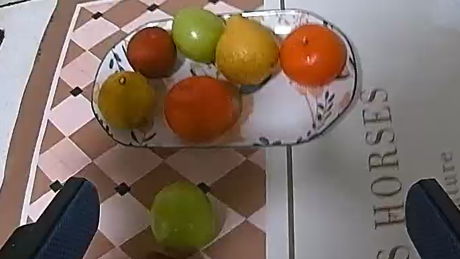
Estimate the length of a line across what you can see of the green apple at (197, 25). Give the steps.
True span: about 5.3 cm
Endpoints: (187, 56), (203, 8)
Span in the image = sqrt((203 - 187)^2 + (56 - 8)^2) = 51 px
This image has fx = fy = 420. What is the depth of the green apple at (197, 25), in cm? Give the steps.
Distance = focal length * true span / span in the image = 420 * 5.3 / 51 = 43.6 cm
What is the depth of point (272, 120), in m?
0.41
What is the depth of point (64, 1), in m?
0.58
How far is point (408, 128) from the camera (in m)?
0.39
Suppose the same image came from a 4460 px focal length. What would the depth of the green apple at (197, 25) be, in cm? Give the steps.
Distance = focal length * true span / span in the image = 4460 * 5.3 / 51 = 463.5 cm
